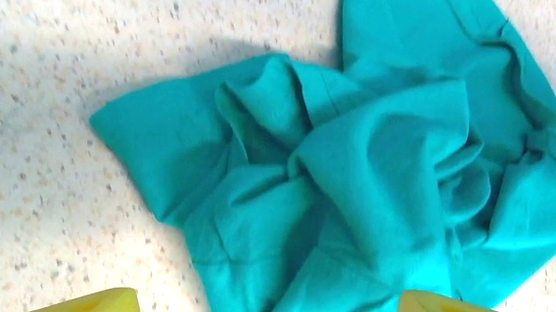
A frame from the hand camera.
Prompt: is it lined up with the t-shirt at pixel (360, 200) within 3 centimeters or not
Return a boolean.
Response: False

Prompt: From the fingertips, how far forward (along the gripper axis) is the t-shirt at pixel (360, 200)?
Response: 7.7 centimeters in the pointing direction.

